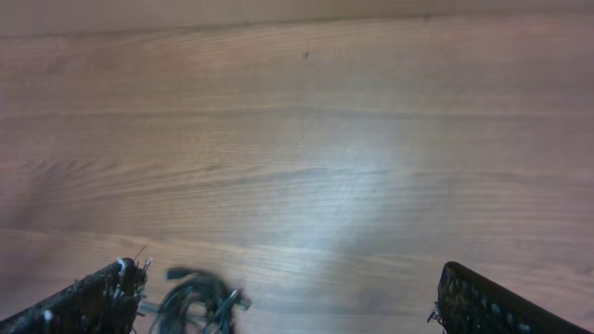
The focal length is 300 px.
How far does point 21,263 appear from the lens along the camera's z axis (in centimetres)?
50.5

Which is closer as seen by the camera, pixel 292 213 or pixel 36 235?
pixel 292 213

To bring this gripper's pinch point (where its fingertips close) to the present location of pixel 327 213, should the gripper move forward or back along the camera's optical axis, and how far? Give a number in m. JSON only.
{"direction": "forward", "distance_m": 0.349}

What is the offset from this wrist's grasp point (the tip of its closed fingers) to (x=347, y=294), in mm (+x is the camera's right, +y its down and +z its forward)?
(74, 144, 322)

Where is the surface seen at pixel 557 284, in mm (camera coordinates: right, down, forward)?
(335, 152, 380)

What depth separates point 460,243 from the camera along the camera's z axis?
407 millimetres

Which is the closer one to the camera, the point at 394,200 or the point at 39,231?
the point at 394,200

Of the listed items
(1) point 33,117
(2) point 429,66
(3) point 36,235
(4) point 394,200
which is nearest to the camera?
(4) point 394,200

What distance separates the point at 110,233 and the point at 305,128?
1.188 feet

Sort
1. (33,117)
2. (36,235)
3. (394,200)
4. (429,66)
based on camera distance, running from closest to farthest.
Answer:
(394,200) < (429,66) < (36,235) < (33,117)

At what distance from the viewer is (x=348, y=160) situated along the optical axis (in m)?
0.455

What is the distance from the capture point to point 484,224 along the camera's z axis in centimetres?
40.7

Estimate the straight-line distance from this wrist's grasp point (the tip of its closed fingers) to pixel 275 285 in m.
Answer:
0.368

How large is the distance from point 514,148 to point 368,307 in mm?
303

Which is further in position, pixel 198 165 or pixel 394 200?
pixel 198 165

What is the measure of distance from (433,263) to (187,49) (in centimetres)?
53.2

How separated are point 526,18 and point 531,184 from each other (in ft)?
0.850

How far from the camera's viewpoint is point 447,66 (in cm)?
46.1

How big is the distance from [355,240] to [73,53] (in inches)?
24.84

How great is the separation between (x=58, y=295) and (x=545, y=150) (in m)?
0.534

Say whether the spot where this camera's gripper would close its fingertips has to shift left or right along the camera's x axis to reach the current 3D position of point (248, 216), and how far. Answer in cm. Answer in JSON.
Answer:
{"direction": "left", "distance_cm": 7.0}

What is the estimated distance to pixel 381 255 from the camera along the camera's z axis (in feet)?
1.379

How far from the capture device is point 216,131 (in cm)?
49.9

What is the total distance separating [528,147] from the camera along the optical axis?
0.419m

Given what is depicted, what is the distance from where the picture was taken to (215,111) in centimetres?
50.7

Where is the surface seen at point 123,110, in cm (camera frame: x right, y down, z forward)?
(-30.6, -9.8, 53.7)

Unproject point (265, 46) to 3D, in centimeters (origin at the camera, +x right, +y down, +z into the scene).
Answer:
(-4.9, -20.5, 51.8)
